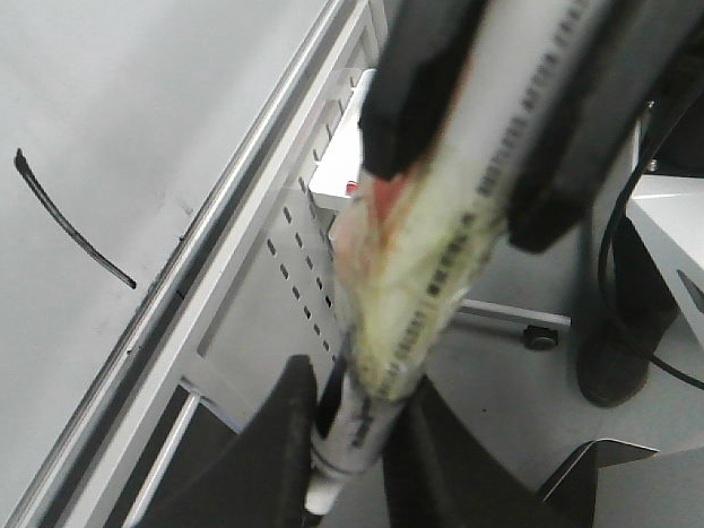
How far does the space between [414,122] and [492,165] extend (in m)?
0.011

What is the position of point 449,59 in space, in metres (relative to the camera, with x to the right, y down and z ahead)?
(0.011, -0.023, 0.061)

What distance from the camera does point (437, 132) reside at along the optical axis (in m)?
0.068

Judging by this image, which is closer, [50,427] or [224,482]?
[224,482]

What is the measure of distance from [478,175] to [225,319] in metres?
0.421

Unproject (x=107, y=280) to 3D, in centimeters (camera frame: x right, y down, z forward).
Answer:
(-14.4, 1.0, 33.2)

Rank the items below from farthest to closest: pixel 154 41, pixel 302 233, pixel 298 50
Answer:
pixel 302 233 > pixel 298 50 > pixel 154 41

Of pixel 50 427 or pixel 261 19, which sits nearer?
pixel 50 427

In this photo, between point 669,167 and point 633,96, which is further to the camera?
point 669,167

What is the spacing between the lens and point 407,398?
0.094 metres

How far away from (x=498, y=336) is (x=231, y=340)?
2.710 feet

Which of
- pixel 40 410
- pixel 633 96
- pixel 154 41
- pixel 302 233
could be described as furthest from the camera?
pixel 302 233

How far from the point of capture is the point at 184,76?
0.362 metres

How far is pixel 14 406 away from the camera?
0.948ft

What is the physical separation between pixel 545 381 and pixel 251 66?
0.912 meters

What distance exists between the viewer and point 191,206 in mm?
391

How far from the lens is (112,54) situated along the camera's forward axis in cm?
30.5

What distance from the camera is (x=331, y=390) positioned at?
0.093 meters

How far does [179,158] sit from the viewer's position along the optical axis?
1.216ft

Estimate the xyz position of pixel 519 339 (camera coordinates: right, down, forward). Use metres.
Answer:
(0.350, 0.158, 1.177)

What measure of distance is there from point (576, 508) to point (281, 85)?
2.866 feet

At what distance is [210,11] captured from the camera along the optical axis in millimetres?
374

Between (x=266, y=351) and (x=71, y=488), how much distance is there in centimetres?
22.6
